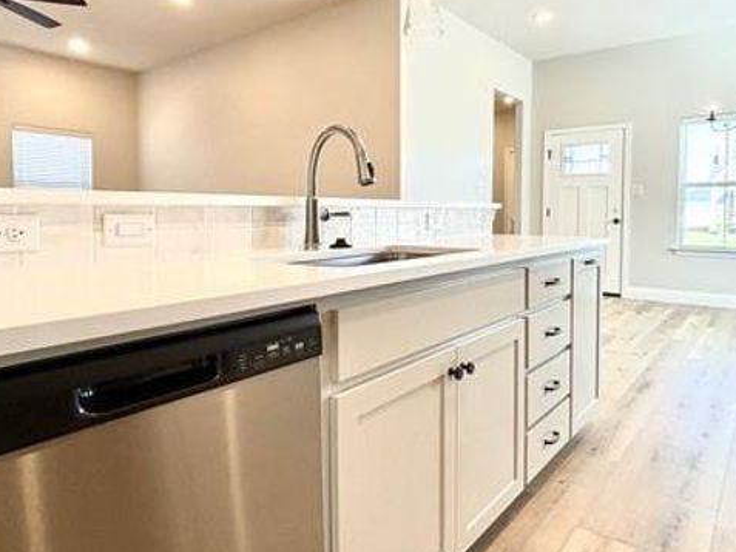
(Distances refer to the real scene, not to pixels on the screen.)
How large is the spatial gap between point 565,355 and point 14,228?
69.5 inches

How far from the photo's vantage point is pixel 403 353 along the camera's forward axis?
45.5 inches

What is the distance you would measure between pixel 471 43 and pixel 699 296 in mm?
3448

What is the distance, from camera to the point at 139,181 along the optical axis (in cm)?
712

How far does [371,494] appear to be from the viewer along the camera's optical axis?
1.11m

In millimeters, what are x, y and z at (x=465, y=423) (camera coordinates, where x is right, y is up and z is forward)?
(263, -382, 1381)

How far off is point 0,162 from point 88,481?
6653mm

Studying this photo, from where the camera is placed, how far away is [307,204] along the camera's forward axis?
1758 mm

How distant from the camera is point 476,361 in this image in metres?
1.40

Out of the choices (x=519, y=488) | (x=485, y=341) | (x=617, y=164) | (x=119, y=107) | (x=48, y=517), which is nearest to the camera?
(x=48, y=517)

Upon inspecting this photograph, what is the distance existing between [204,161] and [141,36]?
1.43m

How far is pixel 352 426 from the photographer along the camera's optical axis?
3.43ft

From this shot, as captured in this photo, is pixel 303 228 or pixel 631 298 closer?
pixel 303 228

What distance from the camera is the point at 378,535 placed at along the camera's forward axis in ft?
3.75

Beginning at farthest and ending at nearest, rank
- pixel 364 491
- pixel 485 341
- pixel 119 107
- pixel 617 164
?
pixel 119 107
pixel 617 164
pixel 485 341
pixel 364 491

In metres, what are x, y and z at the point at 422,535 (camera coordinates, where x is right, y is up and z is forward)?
(0.13, -0.61, 1.27)

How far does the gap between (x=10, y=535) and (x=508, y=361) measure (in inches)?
49.3

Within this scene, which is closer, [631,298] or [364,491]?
[364,491]

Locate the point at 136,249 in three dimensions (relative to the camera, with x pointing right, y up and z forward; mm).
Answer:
(-574, 76, 1329)

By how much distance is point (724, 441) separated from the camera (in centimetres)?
222

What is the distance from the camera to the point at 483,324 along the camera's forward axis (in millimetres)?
1434

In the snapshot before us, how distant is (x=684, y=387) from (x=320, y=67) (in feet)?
11.8
